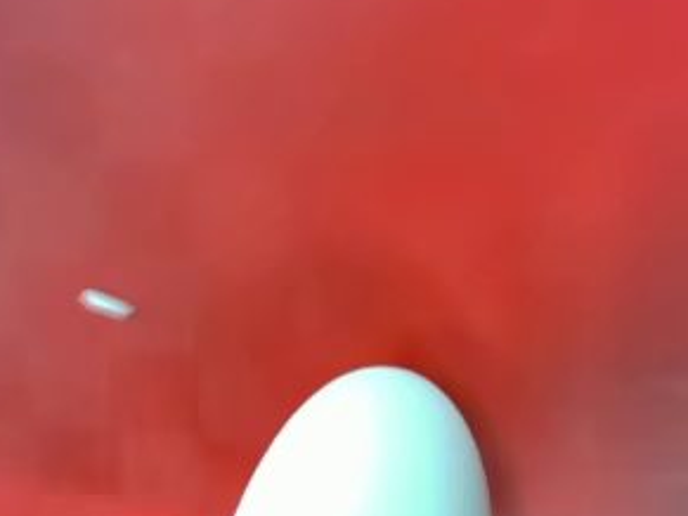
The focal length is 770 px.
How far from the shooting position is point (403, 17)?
89 millimetres

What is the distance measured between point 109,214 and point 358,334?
0.036 meters

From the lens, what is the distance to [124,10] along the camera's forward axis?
0.303ft

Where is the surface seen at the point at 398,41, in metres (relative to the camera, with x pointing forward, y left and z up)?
(0.089, -0.006, 0.025)

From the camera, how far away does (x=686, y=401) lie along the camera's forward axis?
0.096 metres

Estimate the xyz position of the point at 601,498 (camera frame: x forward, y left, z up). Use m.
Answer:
(0.101, -0.035, -0.032)

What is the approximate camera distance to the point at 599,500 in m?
0.101

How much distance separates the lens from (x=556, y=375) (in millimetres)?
97

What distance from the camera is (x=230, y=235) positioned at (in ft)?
0.321

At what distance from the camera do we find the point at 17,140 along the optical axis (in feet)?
0.323

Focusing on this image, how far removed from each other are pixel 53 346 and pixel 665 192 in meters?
0.082

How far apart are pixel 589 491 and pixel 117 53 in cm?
8.2

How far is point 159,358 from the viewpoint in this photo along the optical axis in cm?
10.4

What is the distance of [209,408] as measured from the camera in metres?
0.105

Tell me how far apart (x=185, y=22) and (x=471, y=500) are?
66 millimetres

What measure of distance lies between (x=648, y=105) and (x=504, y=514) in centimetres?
5.6

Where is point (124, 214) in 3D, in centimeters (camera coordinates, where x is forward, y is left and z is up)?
(9.9, 2.8, 0.6)

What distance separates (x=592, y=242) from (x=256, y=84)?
4.4 cm
